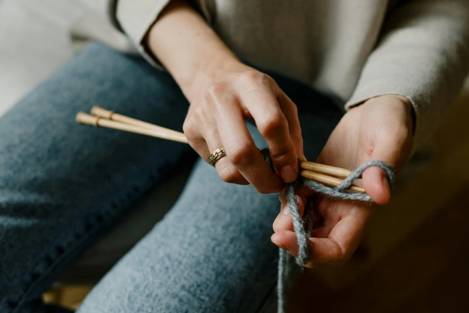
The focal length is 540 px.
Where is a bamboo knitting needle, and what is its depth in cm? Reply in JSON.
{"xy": [182, 137], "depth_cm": 46.9}
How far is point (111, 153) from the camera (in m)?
0.56
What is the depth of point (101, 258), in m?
0.58
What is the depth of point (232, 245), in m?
0.48
